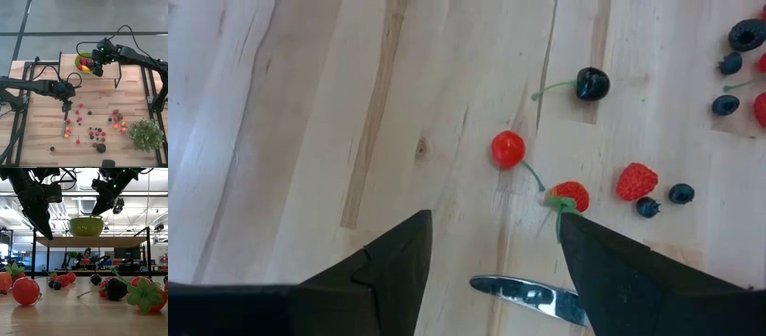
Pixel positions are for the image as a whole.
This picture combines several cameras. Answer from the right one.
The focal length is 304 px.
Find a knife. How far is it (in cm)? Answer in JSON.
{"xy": [527, 294], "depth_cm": 21.0}
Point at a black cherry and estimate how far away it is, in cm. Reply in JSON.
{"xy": [592, 84], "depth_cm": 21.8}
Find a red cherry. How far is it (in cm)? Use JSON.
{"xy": [508, 148], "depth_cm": 21.0}
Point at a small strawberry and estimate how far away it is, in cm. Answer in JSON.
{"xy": [571, 193], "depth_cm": 20.9}
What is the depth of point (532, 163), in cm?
22.6
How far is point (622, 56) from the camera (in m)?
0.240
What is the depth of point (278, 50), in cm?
24.1
